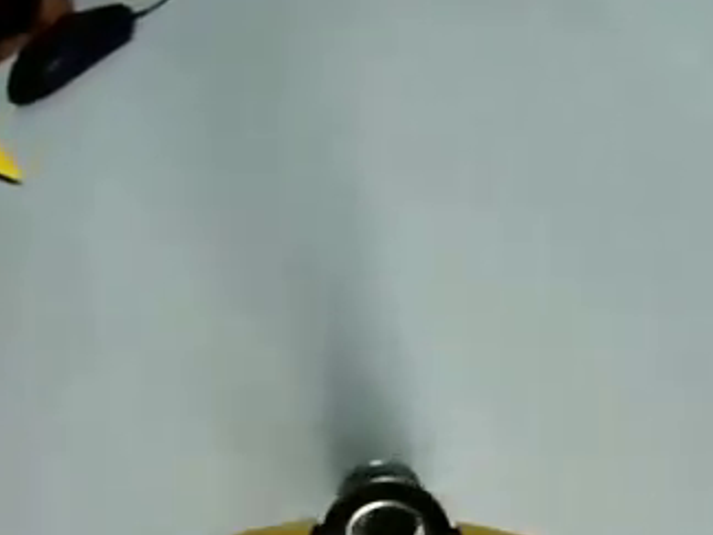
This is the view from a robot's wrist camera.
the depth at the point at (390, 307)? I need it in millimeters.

Approximately 212mm.

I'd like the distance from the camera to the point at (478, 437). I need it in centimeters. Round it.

The camera is 19cm from the point at (478, 437).

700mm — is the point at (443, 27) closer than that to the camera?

yep

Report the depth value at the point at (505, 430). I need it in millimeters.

I'd estimate 191mm.

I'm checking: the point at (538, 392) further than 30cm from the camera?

nope

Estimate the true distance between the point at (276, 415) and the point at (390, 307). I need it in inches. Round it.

I get 3in.

